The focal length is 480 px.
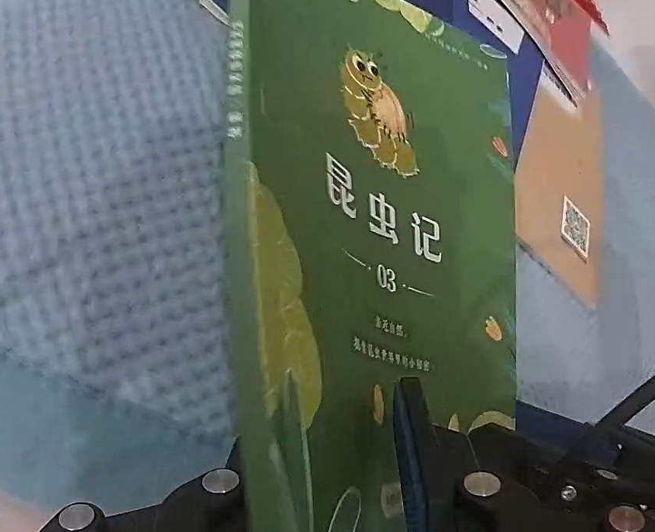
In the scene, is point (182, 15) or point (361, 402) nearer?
point (361, 402)

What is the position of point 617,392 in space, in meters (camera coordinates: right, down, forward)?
(0.183, 0.081, 0.256)

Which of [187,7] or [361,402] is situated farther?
[187,7]

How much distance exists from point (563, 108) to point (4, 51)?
0.326m

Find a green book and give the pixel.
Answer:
(378, 185)

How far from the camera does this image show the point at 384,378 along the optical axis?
137mm

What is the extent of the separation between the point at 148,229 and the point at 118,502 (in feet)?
0.264

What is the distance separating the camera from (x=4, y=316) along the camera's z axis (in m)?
0.109

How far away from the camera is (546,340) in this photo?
0.224 meters

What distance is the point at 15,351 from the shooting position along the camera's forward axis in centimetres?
10.9

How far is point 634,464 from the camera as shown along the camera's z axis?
0.512ft

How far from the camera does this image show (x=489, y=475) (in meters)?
0.080

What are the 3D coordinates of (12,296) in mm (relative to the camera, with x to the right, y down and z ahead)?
(-88, 8, 112)

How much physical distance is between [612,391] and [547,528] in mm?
238

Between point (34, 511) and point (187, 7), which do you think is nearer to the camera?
point (34, 511)

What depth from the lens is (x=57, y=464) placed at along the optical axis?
108mm

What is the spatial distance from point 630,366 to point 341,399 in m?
0.253

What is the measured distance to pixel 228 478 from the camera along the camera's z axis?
0.084 m
